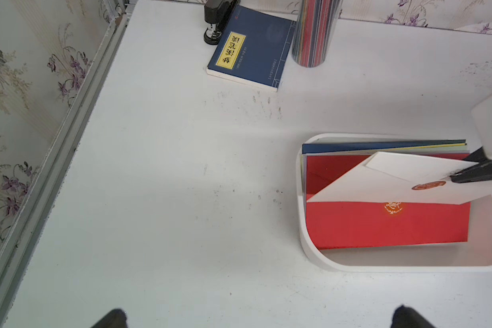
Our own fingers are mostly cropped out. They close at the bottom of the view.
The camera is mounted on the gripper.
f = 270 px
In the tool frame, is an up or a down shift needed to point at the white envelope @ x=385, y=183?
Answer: down
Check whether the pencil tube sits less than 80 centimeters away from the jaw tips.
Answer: yes
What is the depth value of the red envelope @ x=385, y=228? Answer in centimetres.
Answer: ~32.6 centimeters
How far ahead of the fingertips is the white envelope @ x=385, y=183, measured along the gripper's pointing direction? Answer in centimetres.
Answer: ~16.6 centimeters
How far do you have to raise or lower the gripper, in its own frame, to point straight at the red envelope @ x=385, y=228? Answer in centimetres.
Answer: down: 11.9 centimeters
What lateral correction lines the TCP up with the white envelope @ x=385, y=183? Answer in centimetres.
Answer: right: 11.6 centimeters
